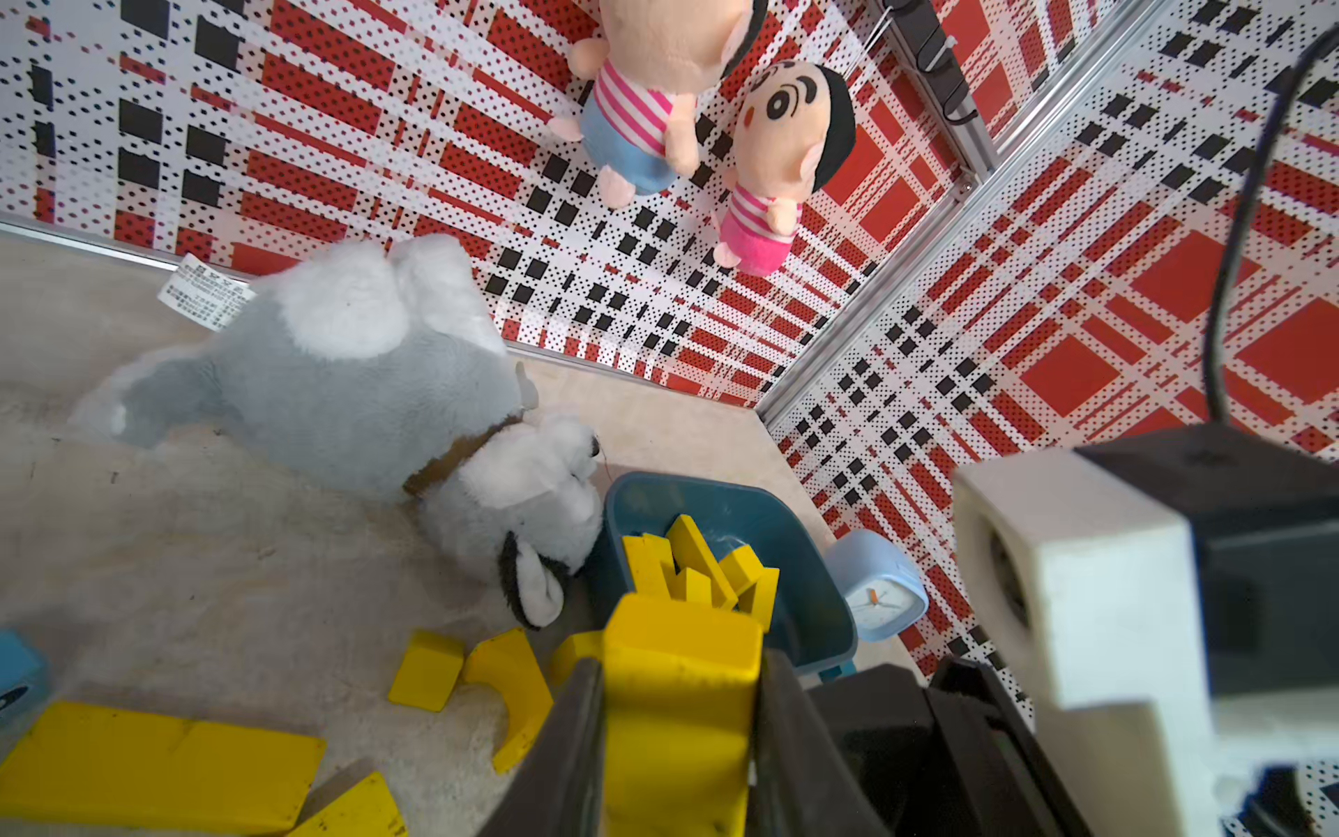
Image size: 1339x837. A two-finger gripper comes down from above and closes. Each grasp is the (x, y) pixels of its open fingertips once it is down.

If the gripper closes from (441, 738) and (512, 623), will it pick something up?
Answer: Yes

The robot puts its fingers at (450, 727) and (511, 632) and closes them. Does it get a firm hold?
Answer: Yes

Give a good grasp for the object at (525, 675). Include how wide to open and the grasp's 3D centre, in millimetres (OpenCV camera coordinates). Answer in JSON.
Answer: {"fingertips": [[443, 745], [513, 617]], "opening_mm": 76, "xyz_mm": [-112, 141, 272]}

